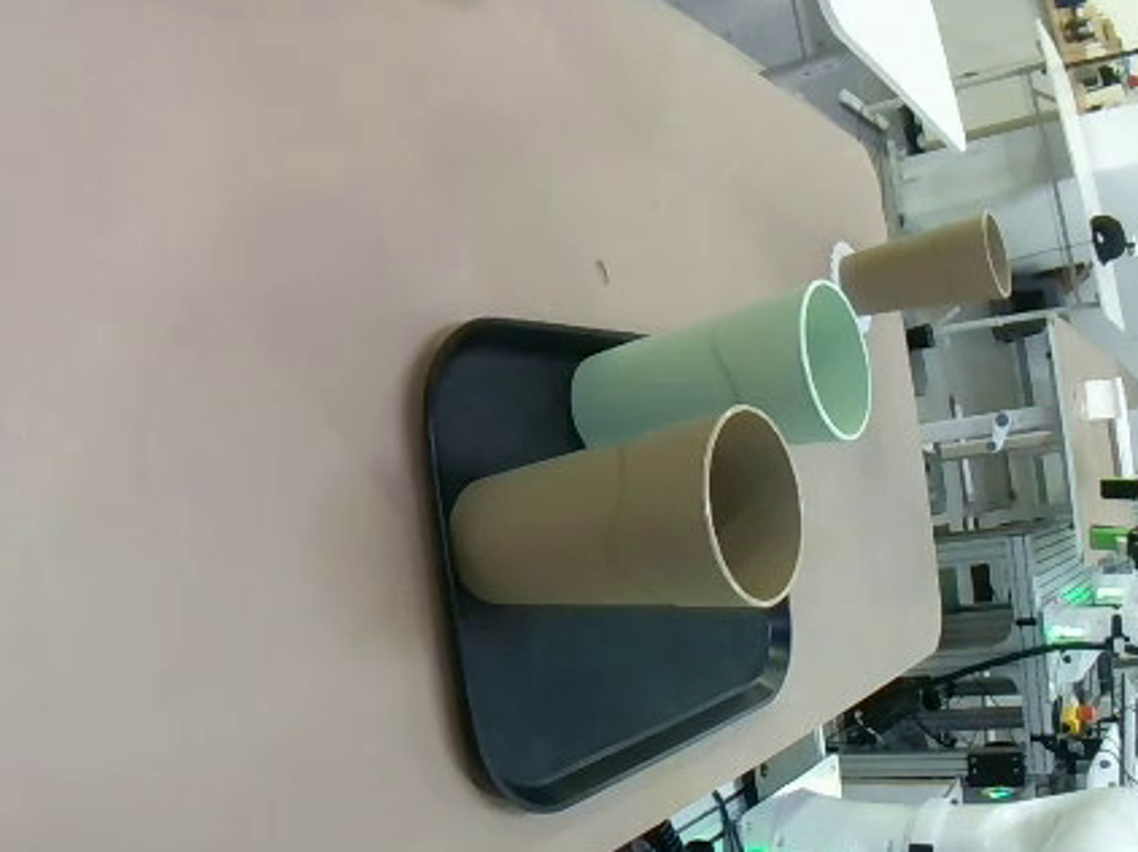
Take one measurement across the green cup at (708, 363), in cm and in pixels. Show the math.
Actual size: about 16.7 cm
Opposite edges: (580, 365), (868, 361)
Size in the image = sqrt((868 - 580)^2 + (365 - 361)^2) = 288 px
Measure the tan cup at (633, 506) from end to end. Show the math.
Actual size: about 16.9 cm
Opposite edges: (454, 506), (799, 506)
Size in the image = 799 - 454 = 345 px
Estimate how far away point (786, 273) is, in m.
0.84
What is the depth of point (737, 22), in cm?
291.4
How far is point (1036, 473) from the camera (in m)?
3.81
